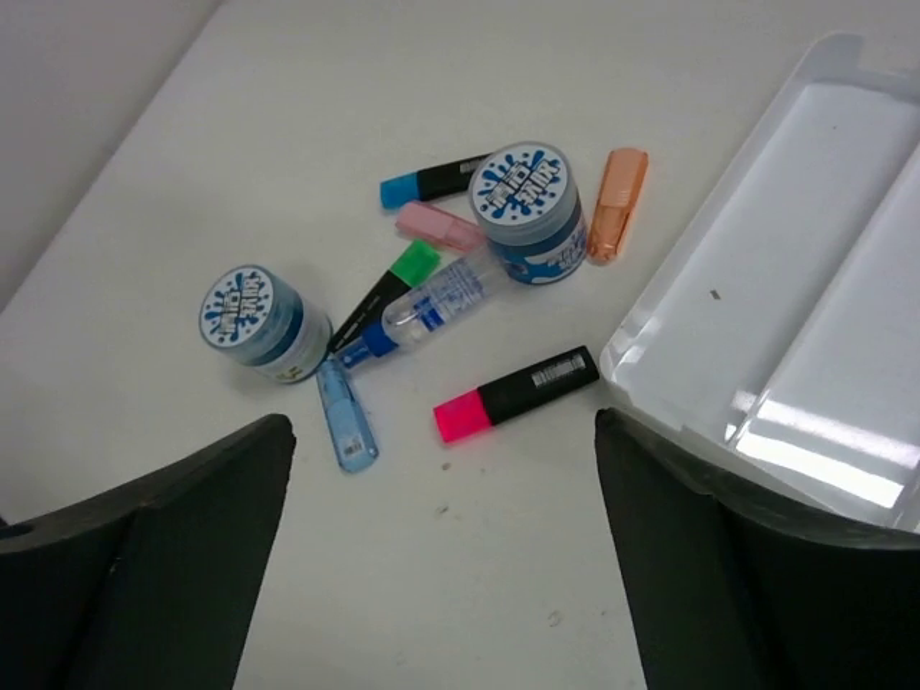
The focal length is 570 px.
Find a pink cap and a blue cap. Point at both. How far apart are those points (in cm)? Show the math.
Pink cap: pixel (420, 222), depth ≈ 42.6 cm
Blue cap: pixel (400, 190), depth ≈ 44.1 cm
Difference across the image ≈ 3.3 cm
Depth difference = 44.1 - 42.6 = 1.5 cm
Straight-line distance = sqrt(difference across the image^2 + depth difference^2) = sqrt(3.3^2 + 1.5^2) = 3.6 cm
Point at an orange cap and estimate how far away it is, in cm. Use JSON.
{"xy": [627, 164], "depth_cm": 38.5}
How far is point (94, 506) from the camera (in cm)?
8.6
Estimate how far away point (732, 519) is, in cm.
7.7
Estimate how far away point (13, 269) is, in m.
0.600
